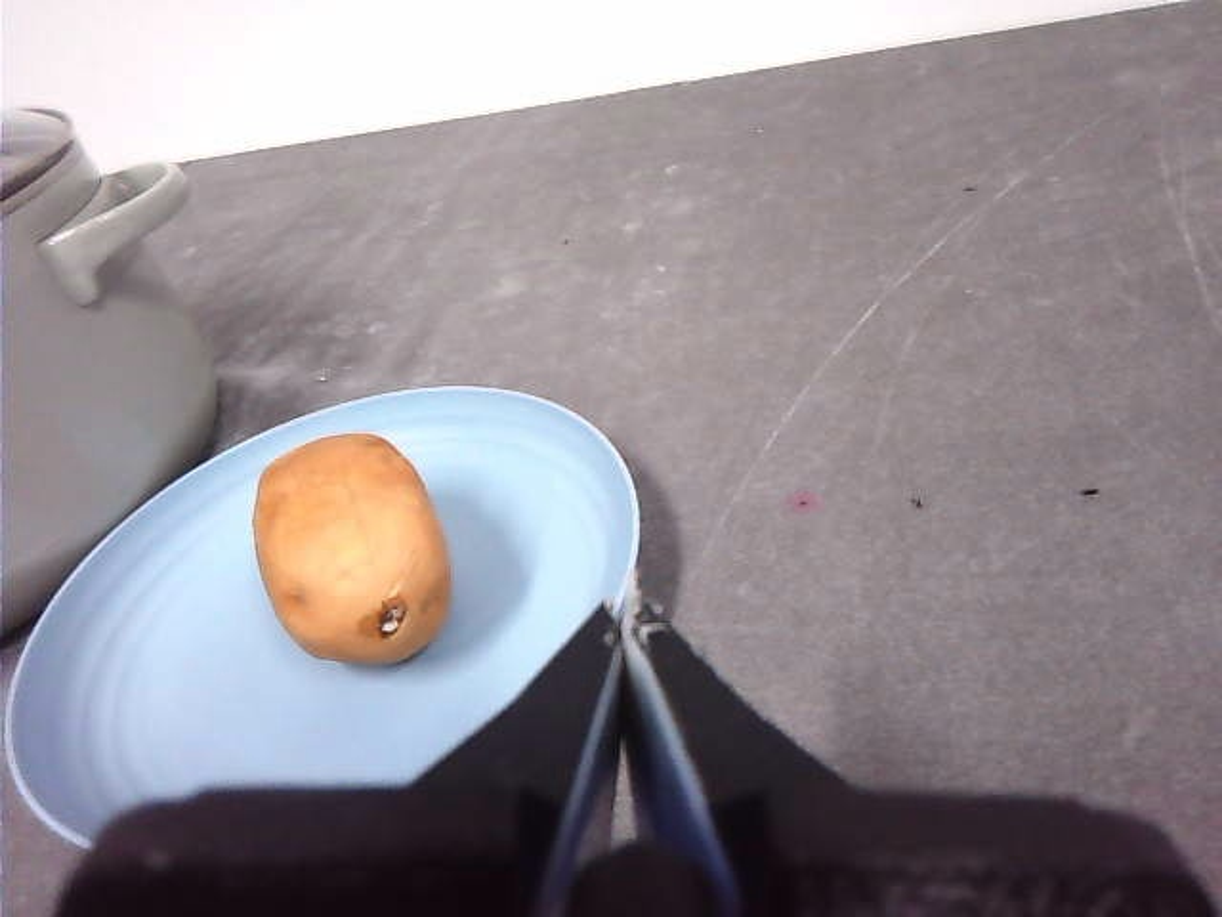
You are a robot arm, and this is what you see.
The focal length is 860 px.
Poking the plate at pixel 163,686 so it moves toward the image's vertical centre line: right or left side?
left
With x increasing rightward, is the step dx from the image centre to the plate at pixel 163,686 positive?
no
